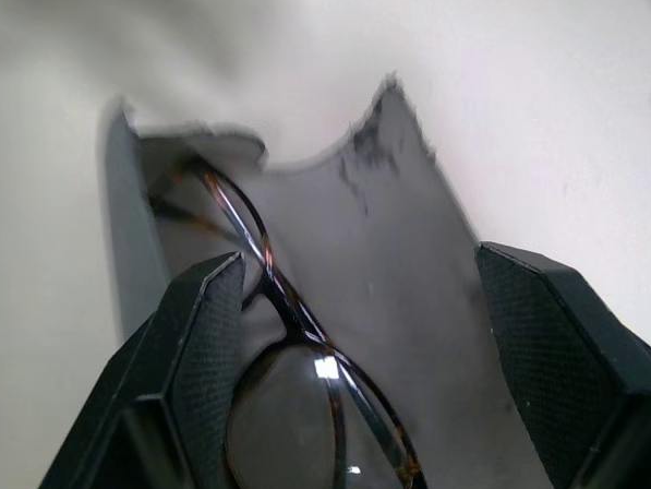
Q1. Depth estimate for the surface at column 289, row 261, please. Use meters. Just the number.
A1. 0.169

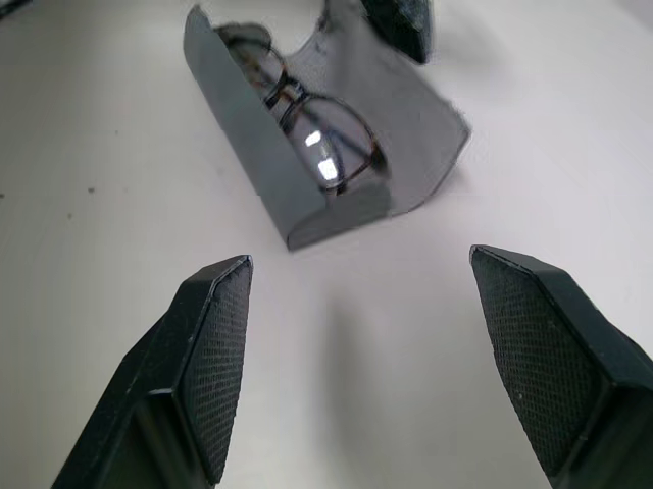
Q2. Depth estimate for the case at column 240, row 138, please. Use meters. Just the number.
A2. 0.206

